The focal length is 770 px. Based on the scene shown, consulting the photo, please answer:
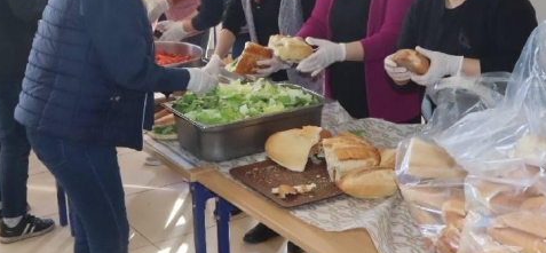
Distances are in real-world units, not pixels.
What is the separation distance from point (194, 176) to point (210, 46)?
3.92 meters

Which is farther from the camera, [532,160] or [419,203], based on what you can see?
[419,203]

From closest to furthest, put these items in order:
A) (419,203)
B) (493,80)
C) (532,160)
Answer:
(532,160) < (419,203) < (493,80)

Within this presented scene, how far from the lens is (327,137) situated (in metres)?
2.03

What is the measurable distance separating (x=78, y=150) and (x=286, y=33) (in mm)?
1188

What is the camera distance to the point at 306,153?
195cm

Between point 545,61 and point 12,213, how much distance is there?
7.97ft

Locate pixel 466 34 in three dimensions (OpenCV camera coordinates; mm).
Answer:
(572, -271, 2241)

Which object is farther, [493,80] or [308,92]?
[308,92]

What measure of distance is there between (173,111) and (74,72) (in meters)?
0.33

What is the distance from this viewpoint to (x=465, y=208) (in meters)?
1.41

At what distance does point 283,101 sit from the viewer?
87.5 inches

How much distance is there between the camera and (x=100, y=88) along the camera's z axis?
6.48ft

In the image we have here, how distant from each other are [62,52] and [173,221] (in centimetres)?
157

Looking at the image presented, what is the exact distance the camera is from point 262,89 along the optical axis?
7.61 feet

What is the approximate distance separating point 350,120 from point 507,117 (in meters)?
0.92

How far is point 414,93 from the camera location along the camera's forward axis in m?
2.71

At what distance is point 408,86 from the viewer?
2.68m

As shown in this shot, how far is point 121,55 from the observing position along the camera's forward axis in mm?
1897

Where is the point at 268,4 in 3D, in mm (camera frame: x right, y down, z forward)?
(-17, -481, 3038)

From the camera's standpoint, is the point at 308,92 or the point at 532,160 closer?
the point at 532,160

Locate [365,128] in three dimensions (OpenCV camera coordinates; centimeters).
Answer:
(28, 1, 229)

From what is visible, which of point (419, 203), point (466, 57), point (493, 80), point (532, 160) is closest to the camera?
point (532, 160)
